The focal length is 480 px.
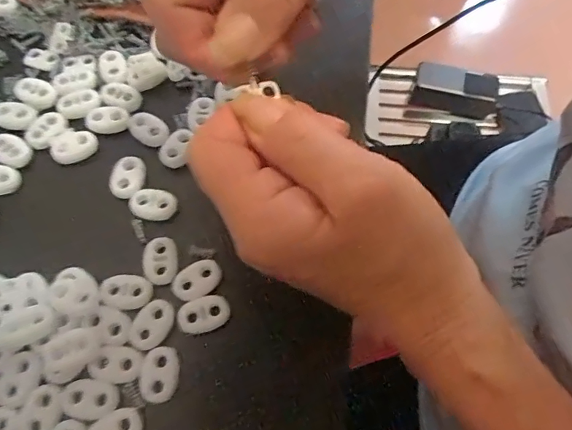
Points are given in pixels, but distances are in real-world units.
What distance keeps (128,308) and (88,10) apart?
18.4 centimetres

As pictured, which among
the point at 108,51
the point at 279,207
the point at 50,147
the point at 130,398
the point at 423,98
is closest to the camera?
the point at 279,207

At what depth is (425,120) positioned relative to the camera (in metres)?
0.77

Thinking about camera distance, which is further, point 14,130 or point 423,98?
point 423,98

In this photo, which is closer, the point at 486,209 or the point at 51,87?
the point at 51,87

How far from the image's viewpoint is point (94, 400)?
19.8cm

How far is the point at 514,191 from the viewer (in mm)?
316

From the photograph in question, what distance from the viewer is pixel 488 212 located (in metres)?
0.32

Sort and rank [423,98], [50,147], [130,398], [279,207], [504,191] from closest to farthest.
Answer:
[279,207] → [130,398] → [50,147] → [504,191] → [423,98]

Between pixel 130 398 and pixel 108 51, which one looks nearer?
pixel 130 398

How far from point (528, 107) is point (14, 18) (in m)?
0.72

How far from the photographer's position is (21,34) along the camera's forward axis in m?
0.29

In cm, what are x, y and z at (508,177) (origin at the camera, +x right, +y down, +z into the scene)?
(15.2, -2.5, 32.7)

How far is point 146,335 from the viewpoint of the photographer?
0.21 meters

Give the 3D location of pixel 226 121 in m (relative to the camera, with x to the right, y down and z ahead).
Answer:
(-0.022, -0.035, 0.180)

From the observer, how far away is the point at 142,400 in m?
0.20

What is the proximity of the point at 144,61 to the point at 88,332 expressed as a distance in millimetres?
152

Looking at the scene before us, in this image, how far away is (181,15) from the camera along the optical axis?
0.575 feet

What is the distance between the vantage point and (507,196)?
12.49 inches

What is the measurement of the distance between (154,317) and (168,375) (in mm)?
26

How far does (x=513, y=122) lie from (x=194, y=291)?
0.70 metres

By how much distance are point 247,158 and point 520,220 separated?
0.20 metres

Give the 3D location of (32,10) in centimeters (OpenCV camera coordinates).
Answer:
(-15.2, -12.3, 28.8)
